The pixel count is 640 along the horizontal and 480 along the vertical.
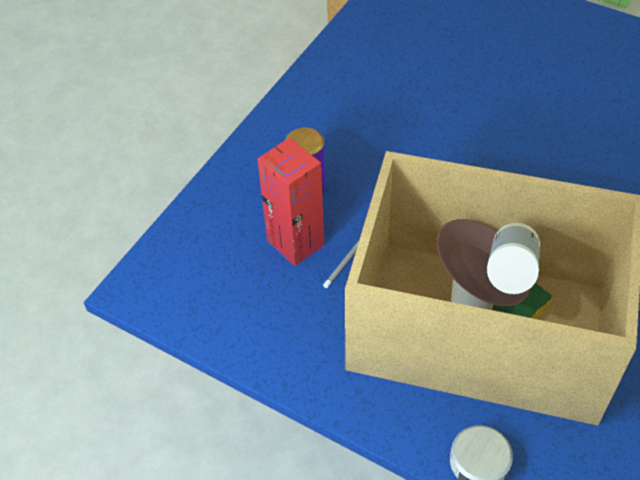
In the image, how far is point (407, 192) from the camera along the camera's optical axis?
139.7 cm

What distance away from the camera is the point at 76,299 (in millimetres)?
2211

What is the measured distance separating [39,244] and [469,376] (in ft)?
4.597

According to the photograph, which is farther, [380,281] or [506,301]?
[380,281]

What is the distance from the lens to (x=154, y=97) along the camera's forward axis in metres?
2.642

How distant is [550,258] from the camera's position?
4.698ft

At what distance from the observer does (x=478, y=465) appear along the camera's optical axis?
1.242 m

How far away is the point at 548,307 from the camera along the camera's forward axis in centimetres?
143.5

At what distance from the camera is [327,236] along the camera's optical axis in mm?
1538

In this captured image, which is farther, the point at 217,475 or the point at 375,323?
the point at 217,475

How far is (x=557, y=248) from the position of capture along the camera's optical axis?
1408 mm

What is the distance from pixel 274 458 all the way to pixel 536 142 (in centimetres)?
87.0

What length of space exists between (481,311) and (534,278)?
10.1 centimetres

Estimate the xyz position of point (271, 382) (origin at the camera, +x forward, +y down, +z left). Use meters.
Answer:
(1.369, 0.218, 0.074)

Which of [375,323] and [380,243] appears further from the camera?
[380,243]

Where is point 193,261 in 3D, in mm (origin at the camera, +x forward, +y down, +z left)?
(1513, 36, 213)

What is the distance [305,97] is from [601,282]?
666 mm
